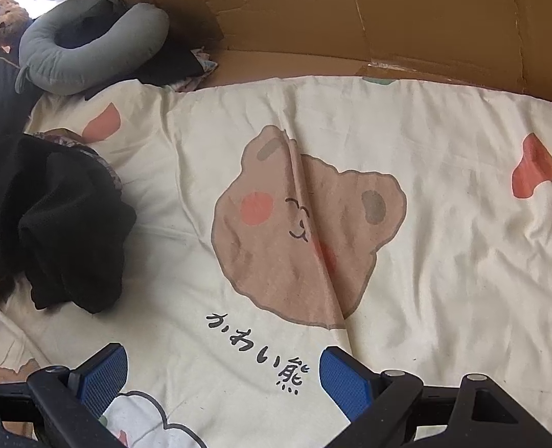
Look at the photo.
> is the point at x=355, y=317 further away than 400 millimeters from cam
Nope
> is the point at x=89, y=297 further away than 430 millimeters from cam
Nope
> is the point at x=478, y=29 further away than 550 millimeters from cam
Nope
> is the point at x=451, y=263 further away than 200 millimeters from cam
Yep
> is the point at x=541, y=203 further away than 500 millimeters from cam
Nope
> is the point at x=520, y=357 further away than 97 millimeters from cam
Yep
